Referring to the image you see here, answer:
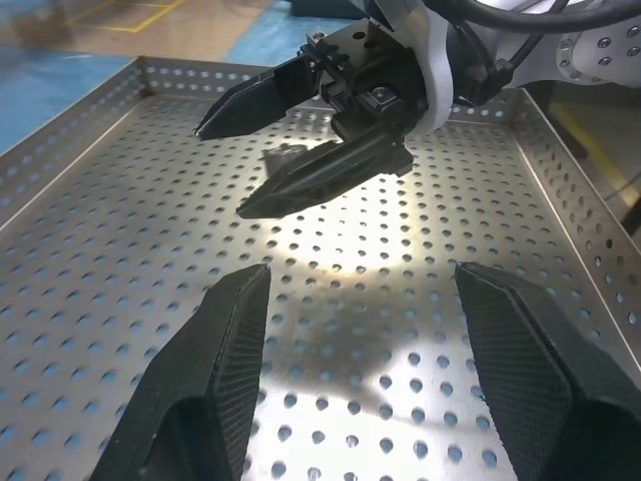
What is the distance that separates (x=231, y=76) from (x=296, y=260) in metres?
0.264

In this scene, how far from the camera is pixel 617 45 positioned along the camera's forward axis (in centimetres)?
19.4

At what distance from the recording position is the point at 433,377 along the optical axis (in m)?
0.197

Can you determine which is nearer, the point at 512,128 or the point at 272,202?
the point at 272,202

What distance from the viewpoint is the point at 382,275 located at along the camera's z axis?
249 millimetres

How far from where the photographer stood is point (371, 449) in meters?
0.171

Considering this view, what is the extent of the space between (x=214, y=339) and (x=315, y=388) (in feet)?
0.439

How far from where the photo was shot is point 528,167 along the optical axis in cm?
35.3

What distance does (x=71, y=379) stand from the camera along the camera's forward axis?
0.191 meters

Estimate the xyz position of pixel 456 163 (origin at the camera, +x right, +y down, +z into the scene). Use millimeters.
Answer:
(120, -72, 352)

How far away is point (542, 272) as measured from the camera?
10.27 inches

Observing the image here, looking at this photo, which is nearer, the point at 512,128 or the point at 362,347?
the point at 362,347

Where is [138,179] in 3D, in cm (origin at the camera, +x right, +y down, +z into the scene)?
(-14.9, -5.3, 31.6)

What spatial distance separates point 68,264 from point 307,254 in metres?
0.152

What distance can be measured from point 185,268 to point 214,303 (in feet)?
0.586

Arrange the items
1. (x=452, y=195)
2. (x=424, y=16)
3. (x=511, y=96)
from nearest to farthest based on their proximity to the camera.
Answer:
(x=424, y=16)
(x=452, y=195)
(x=511, y=96)

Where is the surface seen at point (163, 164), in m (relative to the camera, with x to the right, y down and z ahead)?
(-0.135, -0.068, 0.333)

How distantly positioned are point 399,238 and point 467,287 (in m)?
0.176

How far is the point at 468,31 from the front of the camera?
176 millimetres

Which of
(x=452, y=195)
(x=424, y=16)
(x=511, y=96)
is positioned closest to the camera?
(x=424, y=16)

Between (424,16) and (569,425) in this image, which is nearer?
(569,425)

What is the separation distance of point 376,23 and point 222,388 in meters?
0.182

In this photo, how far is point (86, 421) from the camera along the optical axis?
176 mm
